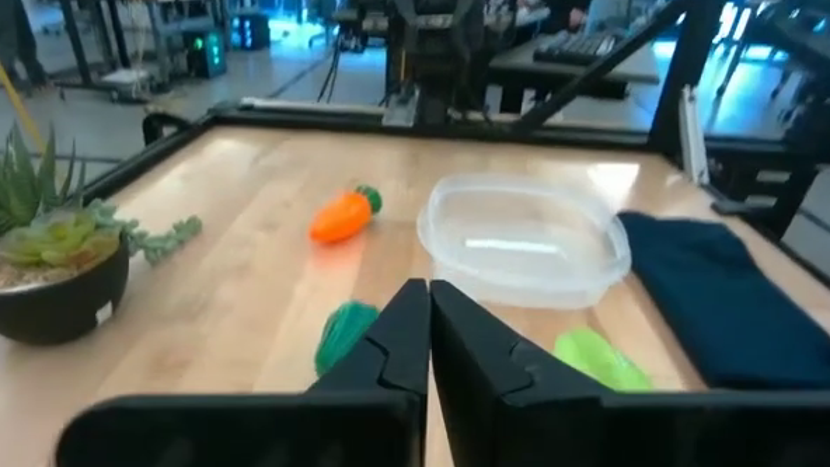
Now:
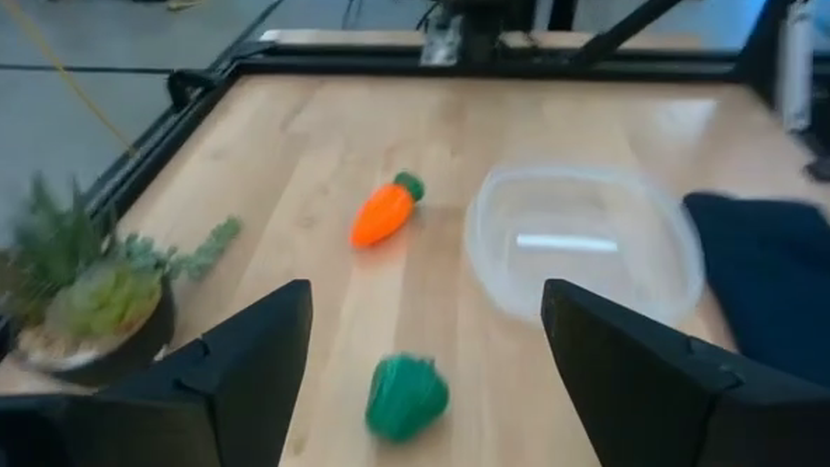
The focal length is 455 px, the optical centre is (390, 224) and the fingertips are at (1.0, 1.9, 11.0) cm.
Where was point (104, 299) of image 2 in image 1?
[61, 233]
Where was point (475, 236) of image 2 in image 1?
[428, 229]
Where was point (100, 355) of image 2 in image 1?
[45, 285]
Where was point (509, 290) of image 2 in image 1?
[461, 275]
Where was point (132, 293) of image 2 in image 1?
[91, 232]
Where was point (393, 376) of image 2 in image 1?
[345, 316]
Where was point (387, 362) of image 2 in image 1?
[339, 309]
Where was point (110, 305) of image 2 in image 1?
[66, 237]
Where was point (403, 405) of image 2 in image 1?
[354, 338]
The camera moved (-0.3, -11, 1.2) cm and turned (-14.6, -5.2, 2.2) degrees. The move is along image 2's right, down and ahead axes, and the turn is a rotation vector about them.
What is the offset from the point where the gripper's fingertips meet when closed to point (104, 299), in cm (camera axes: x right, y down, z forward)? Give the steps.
In image 1: (61, 233)
Lens distortion: small
With the camera's turn undone = (61, 233) rotated by (14.6, 5.2, -2.2) degrees = (112, 130)
Shift in y = 130 - 299 = -169 px
Pixels from centre = 130 - 224 = -94 px
Depth = (focal length * move down - pixels from centre * move ahead) / shift = (455 * (-11) - (-94) * 1.2) / (-169) = (-5005 - (-112.8)) / (-169) = -4892.2 / (-169) = 28.9 cm
Right of the camera ~ -18.4 cm
Down from the camera ~ 4.8 cm
From the fingertips = (right, down, depth) - fingertips = (-18.4, 4.8, 28.9) - (1.0, 1.9, 11.0) = (-19.4, 2.9, 17.9) cm
Is that point where the fingertips would close? no
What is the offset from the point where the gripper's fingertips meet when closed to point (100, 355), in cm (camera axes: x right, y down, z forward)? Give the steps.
In image 1: (45, 285)
Lens distortion: small
With the camera's turn undone = (45, 285) rotated by (14.6, 5.2, -2.2) degrees = (108, 180)
Shift in y = 180 - 355 = -175 px
Pixels from centre = 180 - 224 = -44 px
Depth = (focal length * move down - pixels from centre * move ahead) / shift = (455 * (-11) - (-44) * 1.2) / (-175) = (-5005 - (-52.8)) / (-175) = -4952.2 / (-175) = 28.3 cm
Right of the camera ~ -18.3 cm
Down from the camera ~ 8.3 cm
From the fingertips = (right, down, depth) - fingertips = (-18.3, 8.3, 28.3) - (1.0, 1.9, 11.0) = (-19.3, 6.4, 17.3) cm
Is that point where the fingertips would close? no
